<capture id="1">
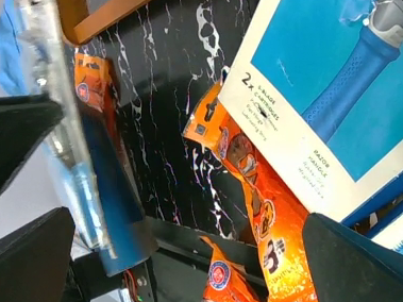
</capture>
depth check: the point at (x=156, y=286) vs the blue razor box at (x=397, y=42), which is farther point at (x=156, y=286)
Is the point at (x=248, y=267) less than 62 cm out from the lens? yes
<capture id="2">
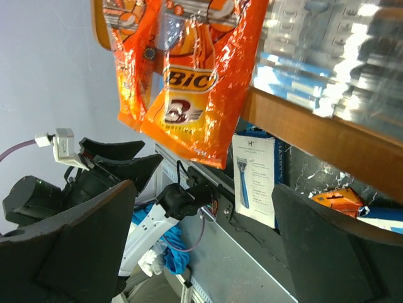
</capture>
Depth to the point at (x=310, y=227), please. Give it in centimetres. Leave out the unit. 9.3
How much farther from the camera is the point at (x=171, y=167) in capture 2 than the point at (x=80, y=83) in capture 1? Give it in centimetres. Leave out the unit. 32.5
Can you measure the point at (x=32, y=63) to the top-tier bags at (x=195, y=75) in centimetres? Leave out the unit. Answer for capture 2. 59.8
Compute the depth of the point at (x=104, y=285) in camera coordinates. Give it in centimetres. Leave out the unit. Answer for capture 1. 56.9
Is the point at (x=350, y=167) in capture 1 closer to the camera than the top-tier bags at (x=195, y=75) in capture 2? no
